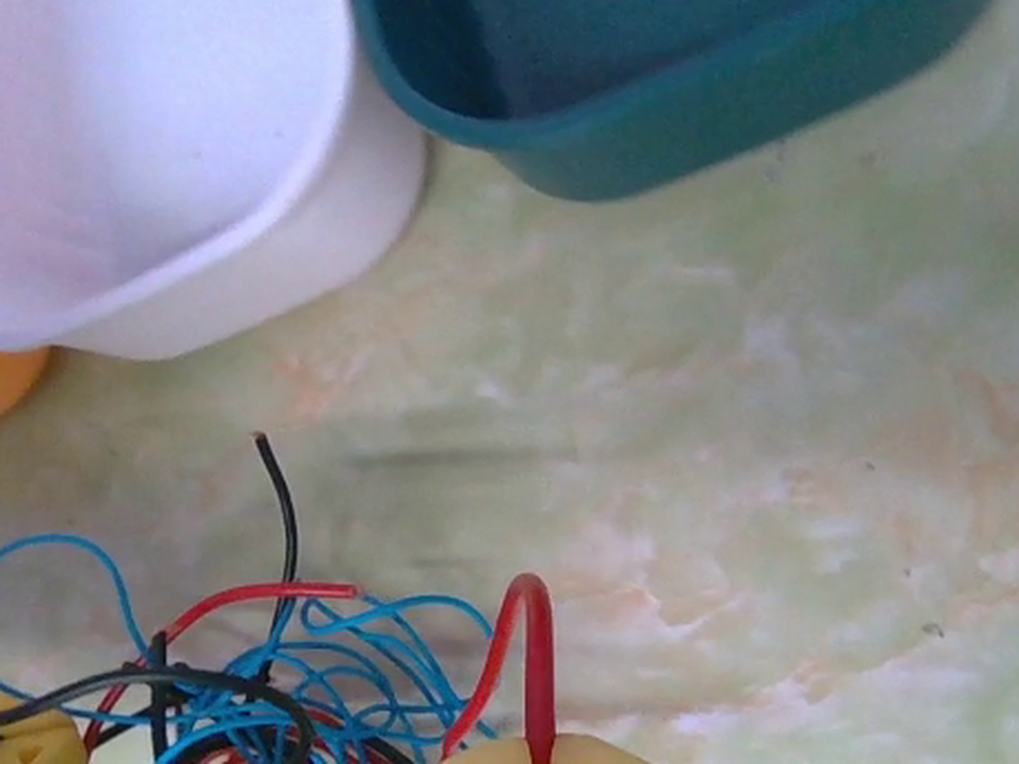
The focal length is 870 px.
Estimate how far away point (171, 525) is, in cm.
29.8
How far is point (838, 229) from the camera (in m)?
0.23
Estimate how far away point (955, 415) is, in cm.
20.9
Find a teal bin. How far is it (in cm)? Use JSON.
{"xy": [616, 52], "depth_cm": 25.5}
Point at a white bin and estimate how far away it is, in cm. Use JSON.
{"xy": [169, 151], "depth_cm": 32.0}
